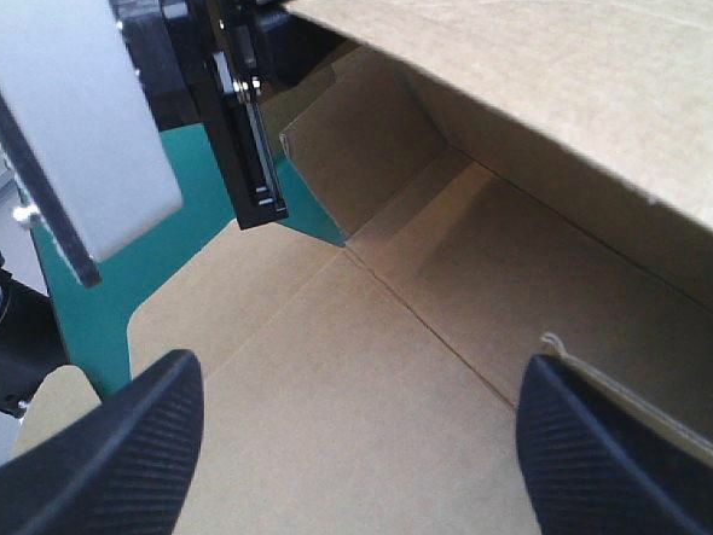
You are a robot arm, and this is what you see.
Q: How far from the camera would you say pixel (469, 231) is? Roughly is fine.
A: approximately 356 millimeters
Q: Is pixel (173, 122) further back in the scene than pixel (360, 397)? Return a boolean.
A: false
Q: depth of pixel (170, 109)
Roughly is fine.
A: approximately 156 millimeters
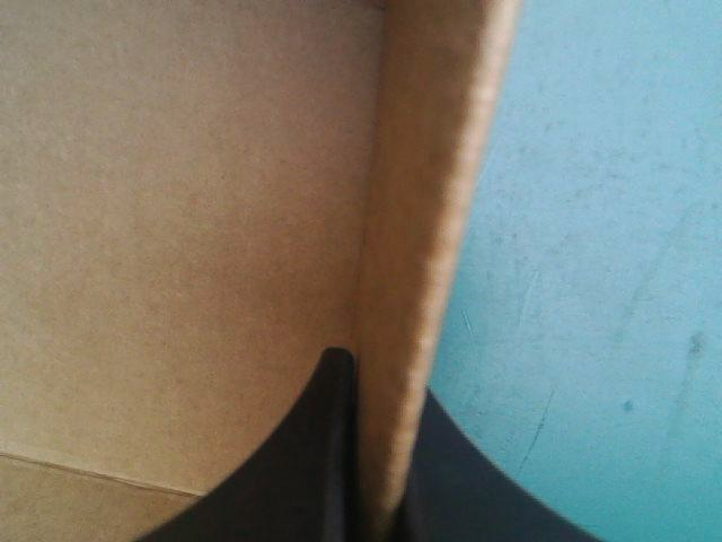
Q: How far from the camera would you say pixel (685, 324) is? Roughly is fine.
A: approximately 240 millimeters
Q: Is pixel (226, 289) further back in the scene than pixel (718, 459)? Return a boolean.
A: false
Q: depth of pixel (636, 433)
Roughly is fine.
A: approximately 243 millimeters
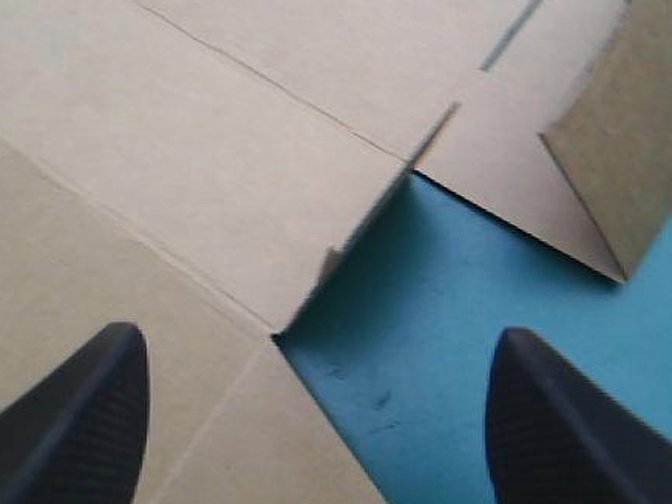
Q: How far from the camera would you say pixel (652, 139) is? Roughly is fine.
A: approximately 301 millimeters
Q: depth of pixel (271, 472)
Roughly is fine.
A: approximately 318 millimeters
